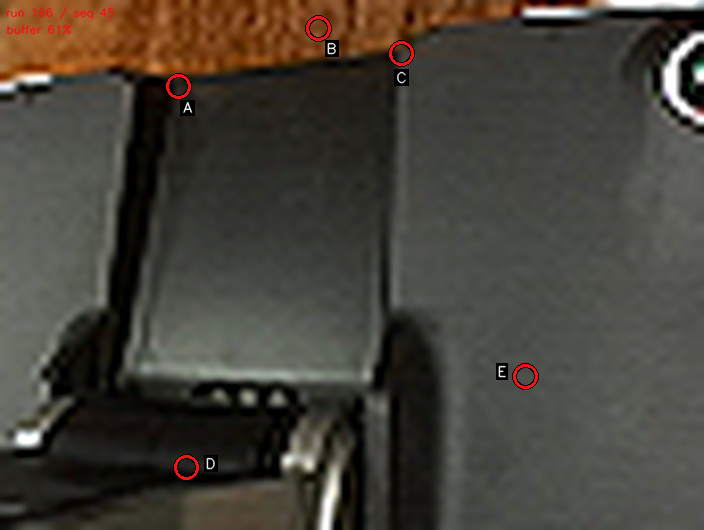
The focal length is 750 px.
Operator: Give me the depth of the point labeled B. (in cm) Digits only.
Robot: 77.1
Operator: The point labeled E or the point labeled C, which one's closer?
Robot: point labeled E
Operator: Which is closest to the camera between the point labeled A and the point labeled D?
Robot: point labeled D
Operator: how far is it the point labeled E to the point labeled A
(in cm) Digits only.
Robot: 33.0
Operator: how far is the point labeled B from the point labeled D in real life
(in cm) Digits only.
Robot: 55.3
